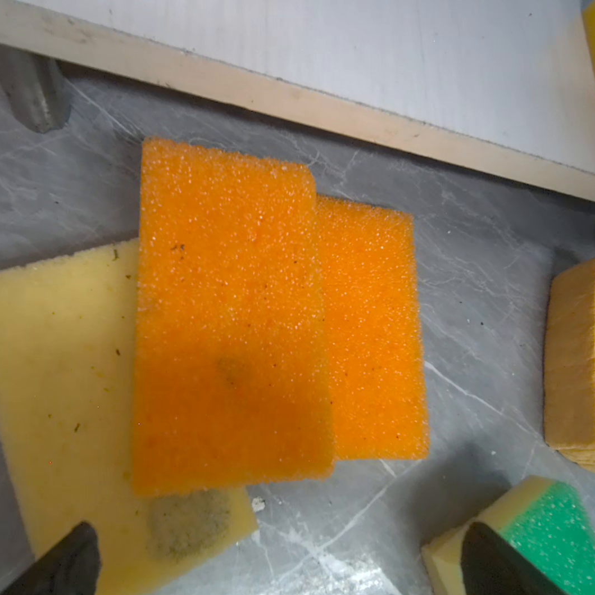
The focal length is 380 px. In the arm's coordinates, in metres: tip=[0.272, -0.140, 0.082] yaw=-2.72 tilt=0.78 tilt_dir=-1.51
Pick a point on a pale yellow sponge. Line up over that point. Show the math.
Pale yellow sponge: at (50, 314)
Going straight down, the gripper lands at: (233, 512)
Error right in the picture: about -0.067 m
Error up in the picture: about 0.065 m
Picture right, in the arm's axes = (cos(yaw), sin(yaw)) = (cos(-2.72), sin(-2.72)) = (-0.912, -0.409)
Picture up, in the arm's axes = (-sin(yaw), cos(yaw)) = (0.409, -0.912)
Move = error right * picture right + error up * picture up = -0.067 * (-0.912, -0.409) + 0.065 * (0.409, -0.912) = (0.088, -0.032) m
Target = tip + move = (0.272, -0.140) + (0.088, -0.032) = (0.360, -0.172) m
Length of the move = sqrt(0.088^2 + (-0.032)^2) = 0.094 m
Lined up before the move (within 0.02 m)? 0.094 >= 0.02, so no
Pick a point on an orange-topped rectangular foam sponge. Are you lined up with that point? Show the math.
Orange-topped rectangular foam sponge: at (234, 419)
Going straight down, the gripper lands at: (233, 512)
Error right in the picture: about -0.006 m
Error up in the picture: about 0.031 m
Picture right, in the arm's axes = (cos(yaw), sin(yaw)) = (cos(-2.72), sin(-2.72)) = (-0.912, -0.409)
Picture up, in the arm's axes = (-sin(yaw), cos(yaw)) = (0.409, -0.912)
Move = error right * picture right + error up * picture up = -0.006 * (-0.912, -0.409) + 0.031 * (0.409, -0.912) = (0.018, -0.026) m
Target = tip + move = (0.272, -0.140) + (0.018, -0.026) = (0.290, -0.166) m
Length of the move = sqrt(0.018^2 + (-0.026)^2) = 0.032 m
Lined up (within 0.02 m)? 0.032 >= 0.02, so no
